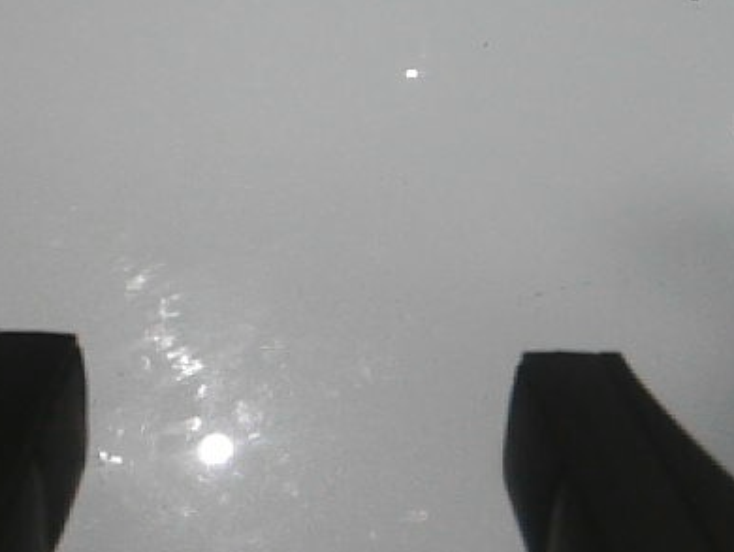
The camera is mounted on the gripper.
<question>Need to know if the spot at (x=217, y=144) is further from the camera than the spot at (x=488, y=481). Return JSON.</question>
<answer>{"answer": true}</answer>
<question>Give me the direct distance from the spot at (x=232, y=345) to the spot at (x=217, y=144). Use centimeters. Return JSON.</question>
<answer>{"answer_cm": 13.9}</answer>
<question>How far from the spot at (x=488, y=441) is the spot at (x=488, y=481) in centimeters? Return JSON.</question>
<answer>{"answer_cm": 1.8}</answer>
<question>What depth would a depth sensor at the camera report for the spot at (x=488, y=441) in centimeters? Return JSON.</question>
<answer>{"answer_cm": 40.1}</answer>
